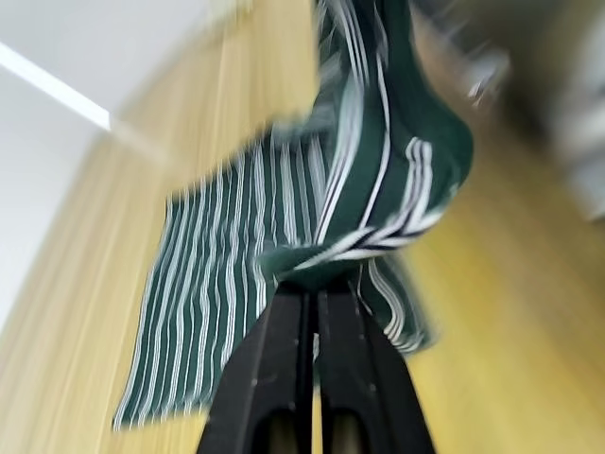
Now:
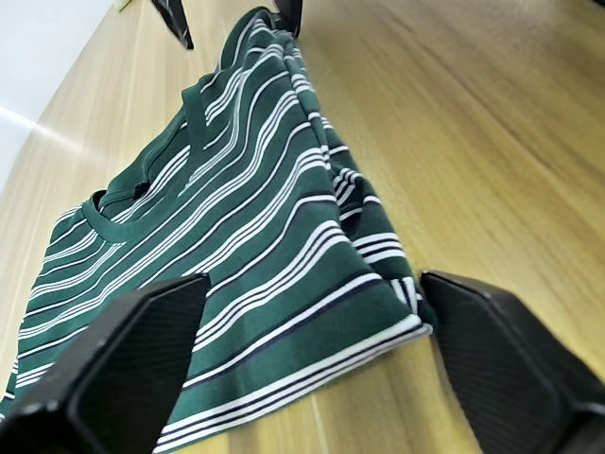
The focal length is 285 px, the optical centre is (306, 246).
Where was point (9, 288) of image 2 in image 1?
[109, 245]
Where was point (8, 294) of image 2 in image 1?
[108, 249]
